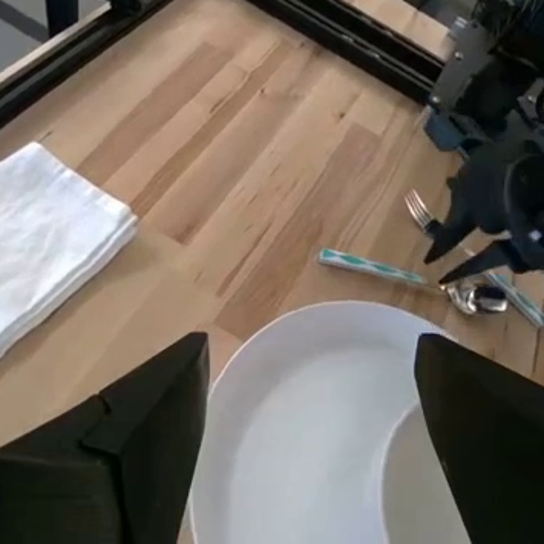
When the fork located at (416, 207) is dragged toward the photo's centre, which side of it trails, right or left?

Right

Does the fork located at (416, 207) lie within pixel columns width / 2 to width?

Yes

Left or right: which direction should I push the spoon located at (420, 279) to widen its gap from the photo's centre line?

Right

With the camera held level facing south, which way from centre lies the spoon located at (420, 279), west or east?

West

